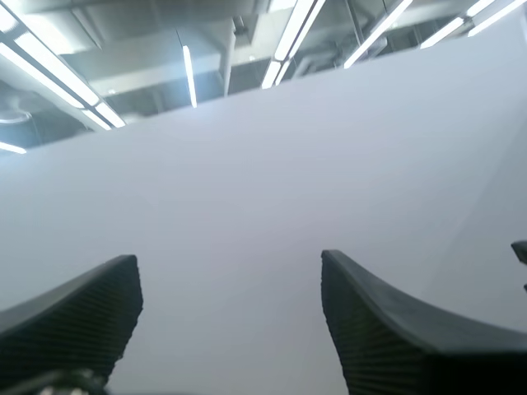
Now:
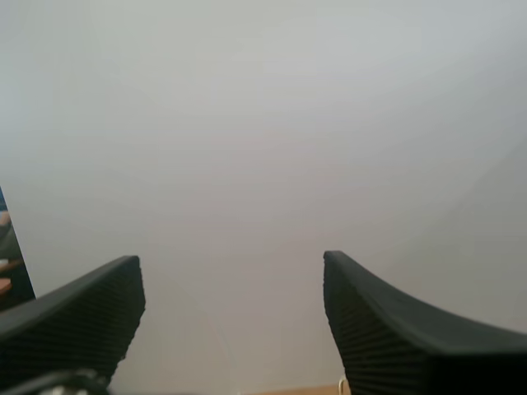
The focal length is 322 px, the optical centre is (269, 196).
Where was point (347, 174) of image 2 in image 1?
[299, 317]
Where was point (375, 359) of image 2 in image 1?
on the gripper
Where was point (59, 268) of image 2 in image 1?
out of view
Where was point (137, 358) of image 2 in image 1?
out of view
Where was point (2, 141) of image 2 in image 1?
out of view
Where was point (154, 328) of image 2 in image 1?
out of view
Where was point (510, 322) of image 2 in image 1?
out of view
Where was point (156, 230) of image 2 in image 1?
out of view
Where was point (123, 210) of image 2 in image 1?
out of view
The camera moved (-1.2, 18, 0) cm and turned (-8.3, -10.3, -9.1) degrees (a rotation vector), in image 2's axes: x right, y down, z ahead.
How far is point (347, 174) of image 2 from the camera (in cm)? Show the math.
In image 1: (299, 317)
Lens distortion: small
Corrected for the turn = (299, 317) rotated by (8.3, 10.3, 9.1) degrees = (340, 276)
Shift in y = 276 − 174 = 102 px
Pixels from centre = 276 − 196 = 80 px
Depth = (focal length × move down − pixels from centre × move ahead) / shift = (322 × 18 − 80 × 0) / 102 = (5796 − 0) / 102 = 5796 / 102 = 56.8 cm
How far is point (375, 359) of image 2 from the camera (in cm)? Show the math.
In image 1: it moves with the camera, so can't triangulate
Depth by eye ≈ 7.4 cm
